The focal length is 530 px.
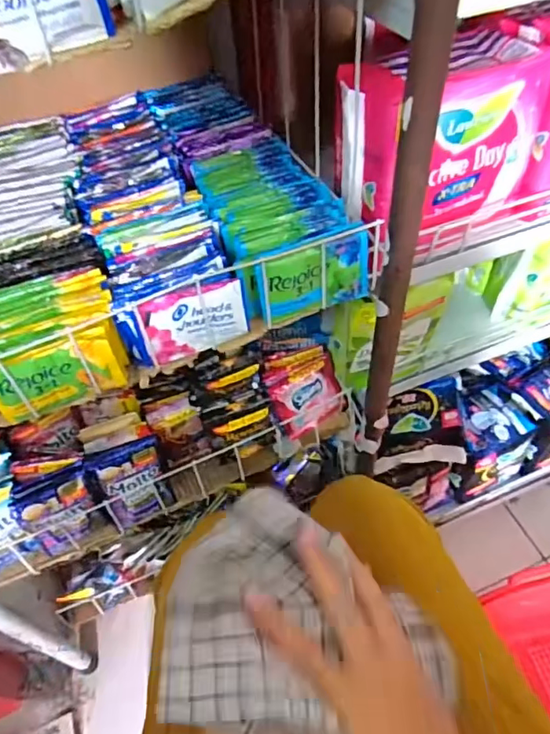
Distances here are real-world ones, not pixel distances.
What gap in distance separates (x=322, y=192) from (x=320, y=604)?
0.342 m

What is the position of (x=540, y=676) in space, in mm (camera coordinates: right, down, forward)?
(414, 481, 817)

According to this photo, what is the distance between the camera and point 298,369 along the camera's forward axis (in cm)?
65.0

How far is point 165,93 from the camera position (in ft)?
1.990

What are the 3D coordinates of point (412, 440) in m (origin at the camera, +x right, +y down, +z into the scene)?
(0.183, 0.098, 0.702)

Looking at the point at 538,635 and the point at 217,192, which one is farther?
the point at 538,635

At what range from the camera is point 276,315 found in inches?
17.70

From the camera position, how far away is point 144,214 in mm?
480

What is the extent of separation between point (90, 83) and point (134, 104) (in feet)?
0.764

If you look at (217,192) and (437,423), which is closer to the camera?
(217,192)

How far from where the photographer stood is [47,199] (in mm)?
508

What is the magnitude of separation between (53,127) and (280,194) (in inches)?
11.39

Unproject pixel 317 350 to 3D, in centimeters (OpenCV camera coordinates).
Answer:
(5.4, -2.1, 66.1)

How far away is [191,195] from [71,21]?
9.01 inches

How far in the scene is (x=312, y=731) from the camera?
0.249 metres

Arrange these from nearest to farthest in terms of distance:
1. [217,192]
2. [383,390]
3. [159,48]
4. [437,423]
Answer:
[217,192] → [383,390] → [437,423] → [159,48]

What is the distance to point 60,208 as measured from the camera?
1.635ft

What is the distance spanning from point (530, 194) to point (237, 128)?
0.312 metres

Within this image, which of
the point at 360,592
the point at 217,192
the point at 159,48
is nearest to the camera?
the point at 360,592

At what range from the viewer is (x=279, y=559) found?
12.54 inches

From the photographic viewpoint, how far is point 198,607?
0.275 metres

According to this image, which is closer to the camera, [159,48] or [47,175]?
[47,175]

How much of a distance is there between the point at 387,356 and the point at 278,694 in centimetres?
33.6
